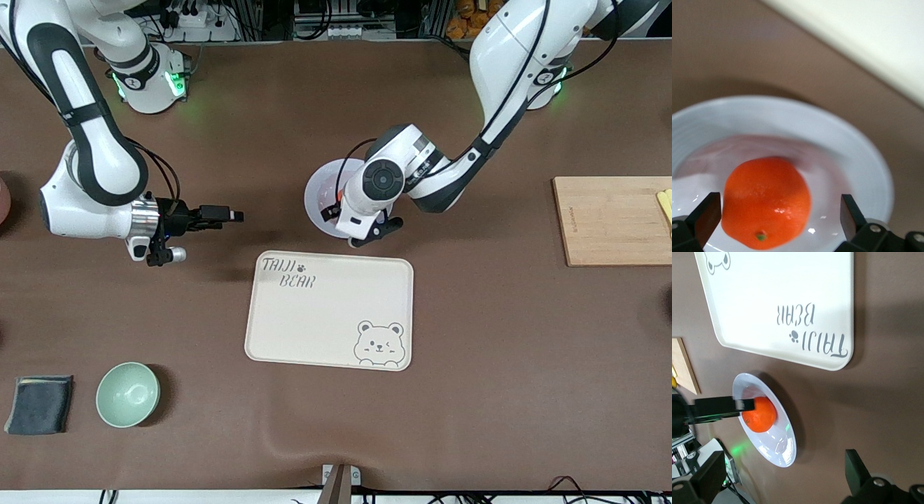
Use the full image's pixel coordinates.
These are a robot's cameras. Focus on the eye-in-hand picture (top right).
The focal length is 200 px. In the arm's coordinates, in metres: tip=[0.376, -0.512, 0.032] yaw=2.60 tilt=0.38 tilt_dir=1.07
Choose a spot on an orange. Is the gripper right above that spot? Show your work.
Orange: pixel (766, 202)
Spot straight below the gripper: (781, 205)
Gap right in the image ≈ -0.008 m
Gap up in the image ≈ 0.022 m
Image right, in the arm's axes = (cos(yaw), sin(yaw)) = (cos(2.60), sin(2.60)) = (-0.857, 0.516)
Image up, in the arm's axes = (-sin(yaw), cos(yaw)) = (-0.516, -0.857)
Move = gap right * image right + gap up * image up = -0.008 * (-0.857, 0.516) + 0.022 * (-0.516, -0.857) = (-0.004, -0.023) m
Target = tip + move = (0.376, -0.512) + (-0.004, -0.023) = (0.372, -0.535) m
Length of the move = sqrt((-0.004)^2 + (-0.023)^2) = 0.023 m
Lined up (within 0.02 m)? 0.023 >= 0.02, so no
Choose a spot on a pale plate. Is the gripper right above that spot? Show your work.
Pale plate: pixel (781, 113)
Spot straight below the gripper: (781, 205)
Gap right in the image ≈ 0.003 m
Gap up in the image ≈ 0.074 m
Image right, in the arm's axes = (cos(yaw), sin(yaw)) = (cos(2.60), sin(2.60)) = (-0.857, 0.516)
Image up, in the arm's axes = (-sin(yaw), cos(yaw)) = (-0.516, -0.857)
Move = gap right * image right + gap up * image up = 0.003 * (-0.857, 0.516) + 0.074 * (-0.516, -0.857) = (-0.041, -0.062) m
Target = tip + move = (0.376, -0.512) + (-0.041, -0.062) = (0.335, -0.574) m
Length of the move = sqrt((-0.041)^2 + (-0.062)^2) = 0.074 m
Lined up (within 0.02 m)? 0.074 >= 0.02, so no
